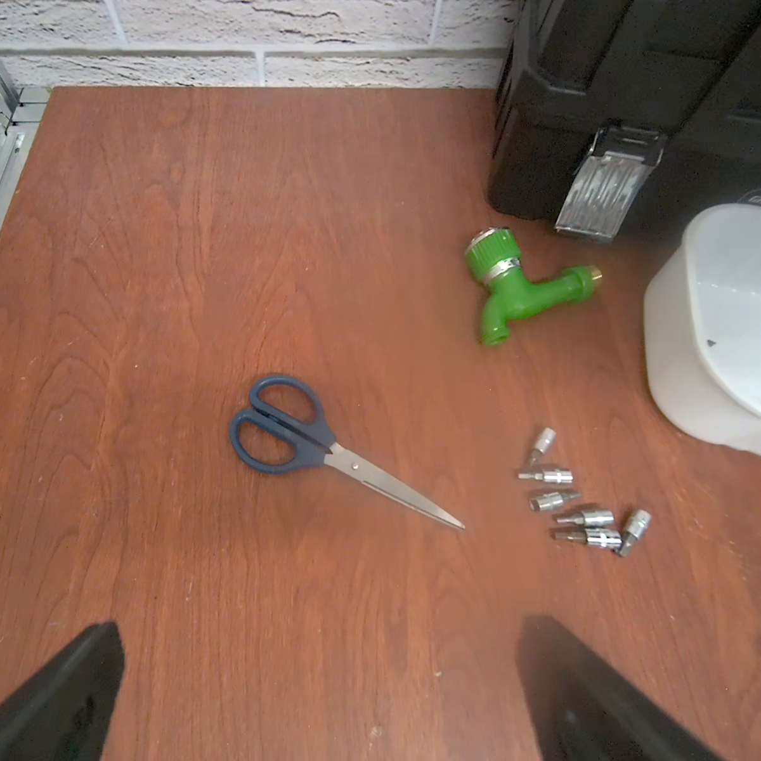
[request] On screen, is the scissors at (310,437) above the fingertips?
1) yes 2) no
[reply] 1
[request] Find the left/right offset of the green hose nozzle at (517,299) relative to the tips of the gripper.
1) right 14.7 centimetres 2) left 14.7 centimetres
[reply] 1
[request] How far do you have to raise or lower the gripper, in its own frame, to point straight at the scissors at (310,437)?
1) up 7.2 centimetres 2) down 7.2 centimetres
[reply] 2
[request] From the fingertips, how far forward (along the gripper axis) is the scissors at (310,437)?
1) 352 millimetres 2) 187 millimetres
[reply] 2
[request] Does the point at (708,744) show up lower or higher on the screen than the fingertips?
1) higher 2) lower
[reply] 2
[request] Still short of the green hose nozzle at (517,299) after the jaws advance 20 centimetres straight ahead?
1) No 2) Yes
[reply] 2
